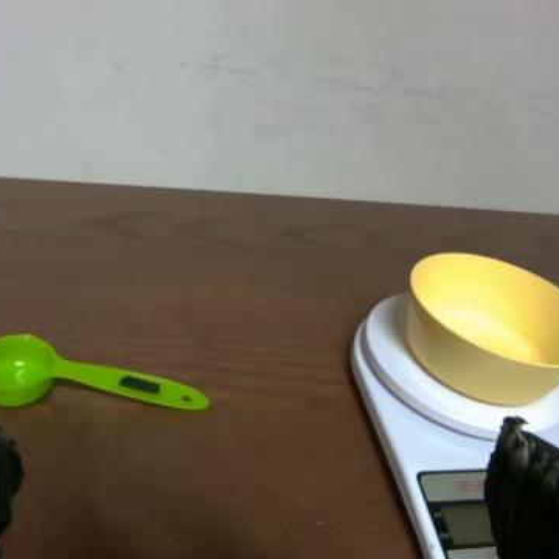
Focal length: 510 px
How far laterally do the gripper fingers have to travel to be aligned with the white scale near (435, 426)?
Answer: 0.107 metres right
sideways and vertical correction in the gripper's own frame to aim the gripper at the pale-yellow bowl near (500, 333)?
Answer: 0.174 metres right, 0.121 metres down
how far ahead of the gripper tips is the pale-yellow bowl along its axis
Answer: Approximately 0.236 metres
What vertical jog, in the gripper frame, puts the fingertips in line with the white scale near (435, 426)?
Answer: 0.140 metres down
